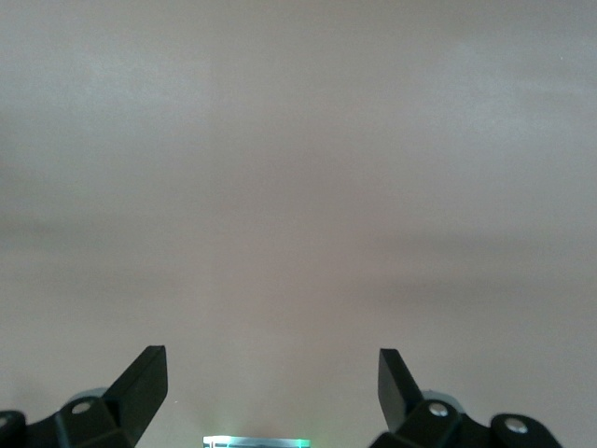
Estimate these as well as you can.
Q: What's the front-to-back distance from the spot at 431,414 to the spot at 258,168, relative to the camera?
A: about 45.6 cm
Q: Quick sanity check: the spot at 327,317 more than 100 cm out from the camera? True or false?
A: false
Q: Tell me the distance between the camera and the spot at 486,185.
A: about 56.5 cm
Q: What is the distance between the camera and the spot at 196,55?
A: about 52.3 cm
